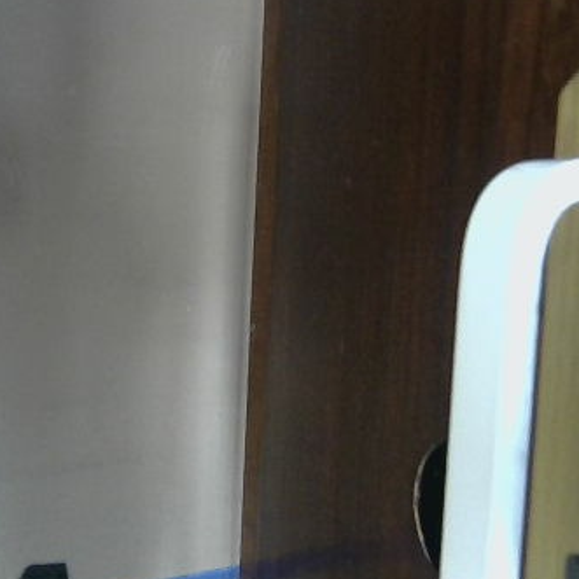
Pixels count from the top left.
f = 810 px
Q: The small white handle is the target. How far do I shift sideways and vertically to align?
A. left: 3.3 centimeters, up: 7.2 centimeters
B. left: 3.3 centimeters, down: 7.2 centimeters
C. right: 3.3 centimeters, up: 7.2 centimeters
D. right: 3.3 centimeters, down: 7.2 centimeters
A: C.
Q: Looking at this photo, what's the depth of the small white handle?
A. 13.8 centimeters
B. 29.3 centimeters
A: A.
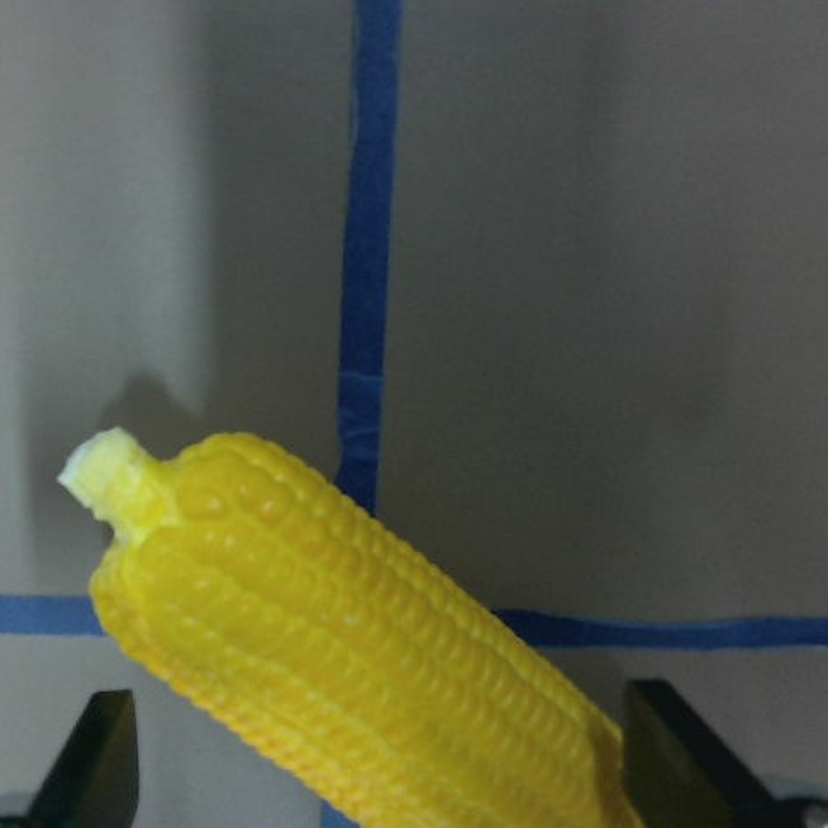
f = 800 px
Q: The corn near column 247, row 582 is the target. How far do I shift sideways and vertically to align?
A. left: 2.4 centimeters, up: 3.0 centimeters
B. left: 2.4 centimeters, down: 3.0 centimeters
C. right: 2.4 centimeters, up: 3.0 centimeters
D. right: 2.4 centimeters, down: 3.0 centimeters
A: A.
Q: Looking at this photo, what's the depth of the corn?
A. 9.0 centimeters
B. 14.3 centimeters
A: B.
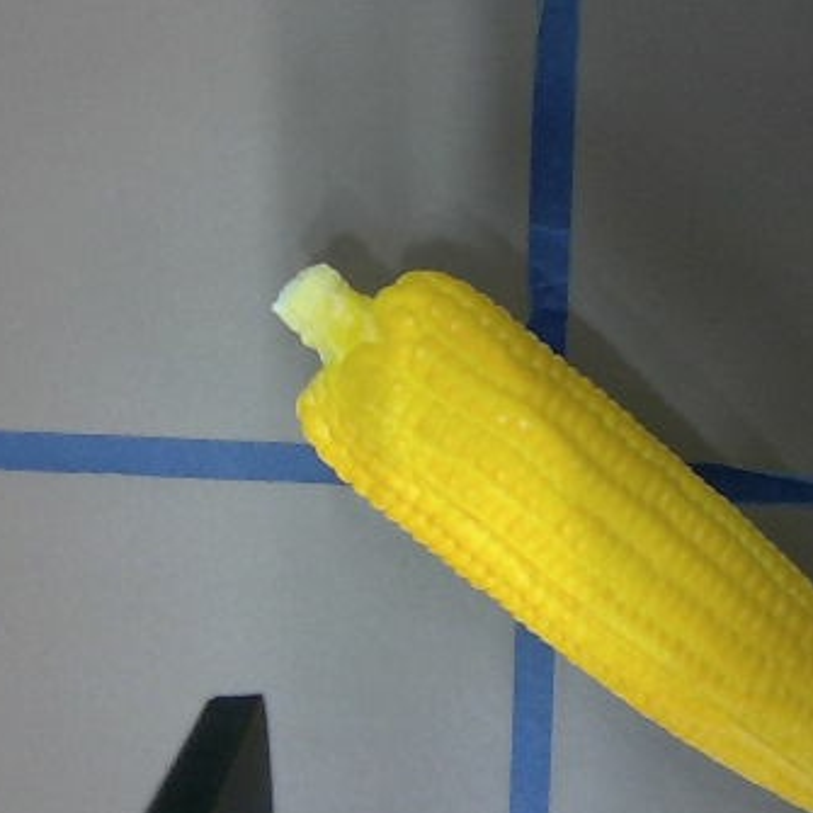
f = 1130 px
Q: The corn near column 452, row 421 is the target. How far do I shift sideways and vertically to align?
A. right: 2.6 centimeters, down: 2.8 centimeters
B. right: 2.6 centimeters, up: 2.8 centimeters
C. left: 2.6 centimeters, up: 2.8 centimeters
D. left: 2.6 centimeters, down: 2.8 centimeters
A: C.
Q: Looking at this photo, what's the depth of the corn?
A. 5.4 centimeters
B. 11.0 centimeters
C. 22.5 centimeters
D. 45.9 centimeters
A: C.
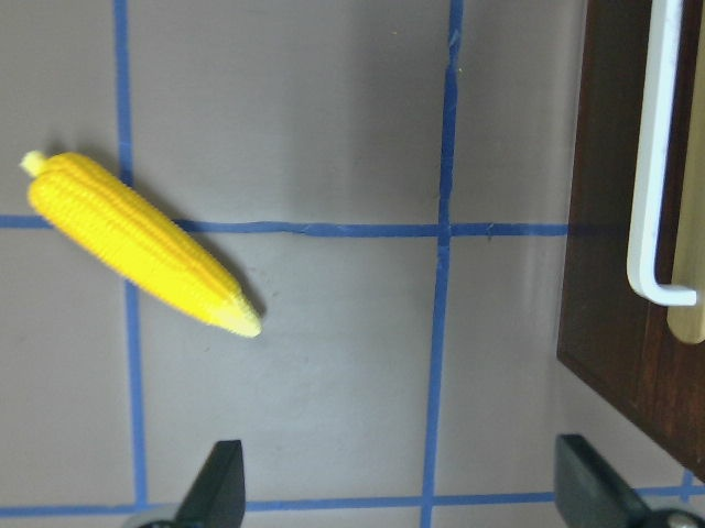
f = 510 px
Q: The corn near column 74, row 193 is the target. How far do I shift sideways and vertically to align?
A. left: 20.4 centimeters, up: 8.5 centimeters
B. right: 20.4 centimeters, down: 8.5 centimeters
C. left: 20.4 centimeters, down: 8.5 centimeters
D. right: 20.4 centimeters, up: 8.5 centimeters
A: A.
Q: Looking at this photo, what's the depth of the corn?
A. 34.4 centimeters
B. 5.5 centimeters
C. 10.1 centimeters
D. 18.6 centimeters
A: A.
